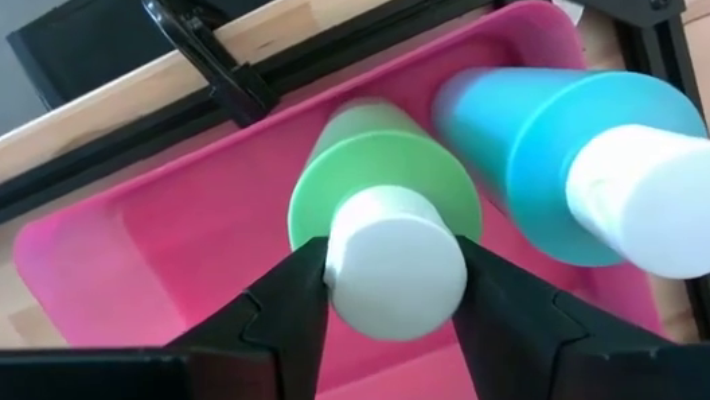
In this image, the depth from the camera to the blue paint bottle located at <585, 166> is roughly nine centimetres.
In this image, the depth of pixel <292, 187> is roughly twenty-five centimetres.
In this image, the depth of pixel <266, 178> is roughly twenty-four centimetres.
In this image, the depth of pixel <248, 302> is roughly seven centimetres.
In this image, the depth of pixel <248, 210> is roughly twenty-five centimetres.
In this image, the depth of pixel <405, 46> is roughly twenty-two centimetres.
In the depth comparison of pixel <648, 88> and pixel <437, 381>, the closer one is pixel <648, 88>.
